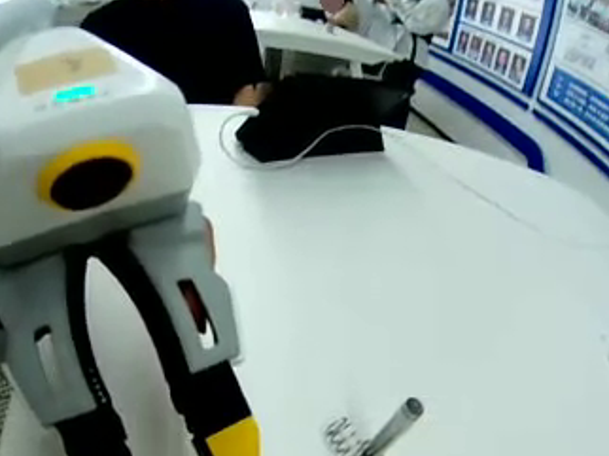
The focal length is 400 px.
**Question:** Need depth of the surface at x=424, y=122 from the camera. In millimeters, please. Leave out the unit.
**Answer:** 3735

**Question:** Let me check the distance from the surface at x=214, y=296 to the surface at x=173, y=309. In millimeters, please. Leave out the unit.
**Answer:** 17

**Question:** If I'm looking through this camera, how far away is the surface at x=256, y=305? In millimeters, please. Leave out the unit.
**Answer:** 283

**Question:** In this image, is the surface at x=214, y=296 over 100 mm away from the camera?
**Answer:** yes

